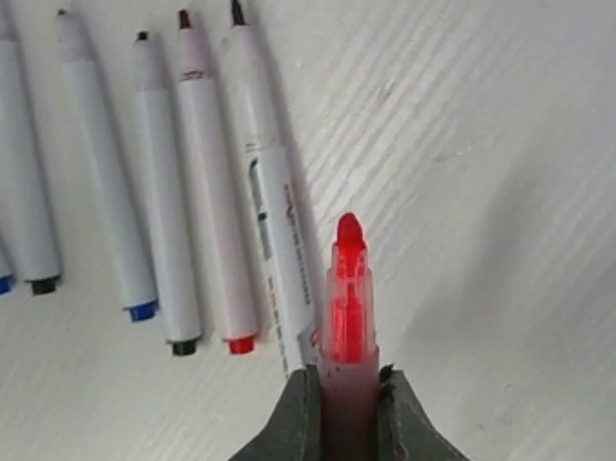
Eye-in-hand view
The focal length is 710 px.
The actual distance between the surface at (288,199) and the surface at (369,438) is close to 7.1 centimeters.
The actual distance between the surface at (281,420) and the surface at (110,17) is close to 12.8 centimeters.
The actual distance between the surface at (516,28) and the surface at (51,316) is close to 15.6 centimeters.
The camera sees the surface at (354,39) at a depth of 16.9 centimeters.
